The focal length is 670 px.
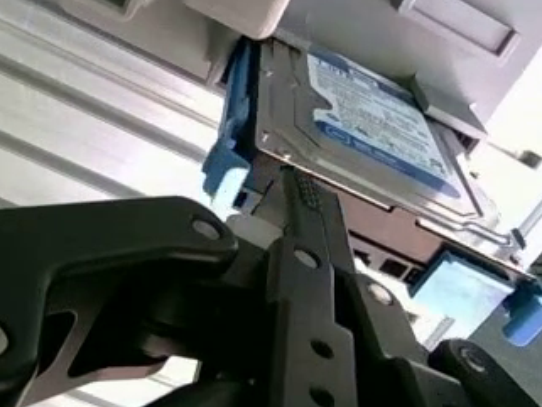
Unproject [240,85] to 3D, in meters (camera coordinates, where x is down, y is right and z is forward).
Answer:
(-0.044, -0.012, 0.253)

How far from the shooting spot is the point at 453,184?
0.244 m

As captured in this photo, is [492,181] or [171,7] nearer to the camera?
[171,7]

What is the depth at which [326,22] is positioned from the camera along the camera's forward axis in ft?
1.053

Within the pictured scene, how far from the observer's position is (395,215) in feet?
0.665

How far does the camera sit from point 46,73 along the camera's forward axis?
0.340m

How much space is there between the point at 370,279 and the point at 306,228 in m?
0.018

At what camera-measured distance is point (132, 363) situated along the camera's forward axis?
11.0 cm

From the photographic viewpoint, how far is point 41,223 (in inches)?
3.84

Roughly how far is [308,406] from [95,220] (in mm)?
45

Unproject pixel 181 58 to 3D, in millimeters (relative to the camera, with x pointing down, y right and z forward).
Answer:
(-71, -44, 333)

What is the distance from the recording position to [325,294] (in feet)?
0.376

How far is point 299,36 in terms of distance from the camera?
0.967 ft

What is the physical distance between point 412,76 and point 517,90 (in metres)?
0.056

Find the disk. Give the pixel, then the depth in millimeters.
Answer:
(380,127), 257 millimeters

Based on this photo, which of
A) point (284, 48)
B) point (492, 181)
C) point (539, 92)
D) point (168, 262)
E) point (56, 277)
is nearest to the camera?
point (56, 277)

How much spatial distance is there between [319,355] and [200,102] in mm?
267

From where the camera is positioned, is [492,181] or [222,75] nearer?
[222,75]
